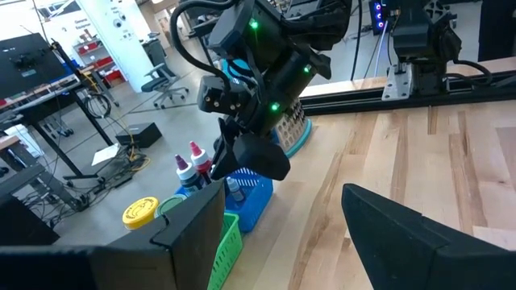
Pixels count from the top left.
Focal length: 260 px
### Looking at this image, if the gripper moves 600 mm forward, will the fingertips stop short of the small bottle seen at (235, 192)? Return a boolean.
false

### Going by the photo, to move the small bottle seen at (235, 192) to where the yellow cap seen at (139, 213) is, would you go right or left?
left

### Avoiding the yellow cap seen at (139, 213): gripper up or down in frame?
up

